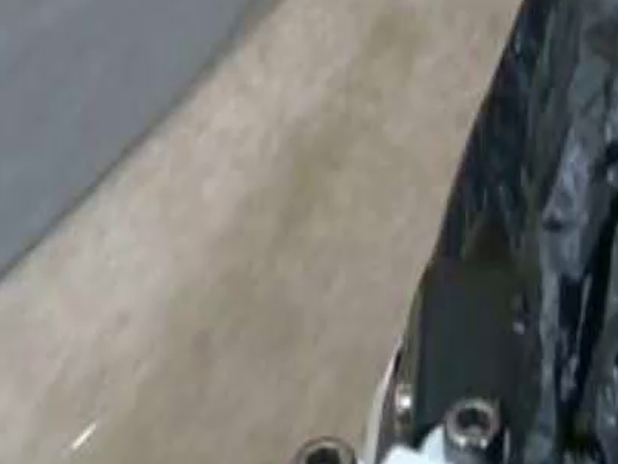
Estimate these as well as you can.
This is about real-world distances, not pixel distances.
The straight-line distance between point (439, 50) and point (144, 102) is 23.5cm.
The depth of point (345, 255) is 54.0cm.
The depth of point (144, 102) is 57.0cm.
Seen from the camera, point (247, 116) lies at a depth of 60.1cm.
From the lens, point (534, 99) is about 11.5cm away.
